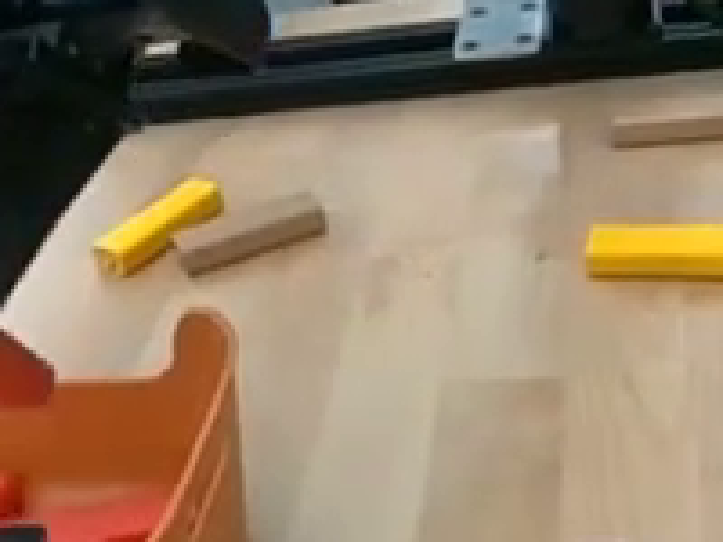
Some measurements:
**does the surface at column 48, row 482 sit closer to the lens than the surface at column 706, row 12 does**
Yes.

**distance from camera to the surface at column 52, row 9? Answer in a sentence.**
Measured from the camera, the surface at column 52, row 9 is 28.2 cm away.

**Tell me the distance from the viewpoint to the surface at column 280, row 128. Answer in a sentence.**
The range from the camera to the surface at column 280, row 128 is 72.1 cm.

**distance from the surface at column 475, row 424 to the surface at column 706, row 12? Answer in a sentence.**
The estimated distance from the surface at column 706, row 12 to the surface at column 475, row 424 is 35.8 cm.

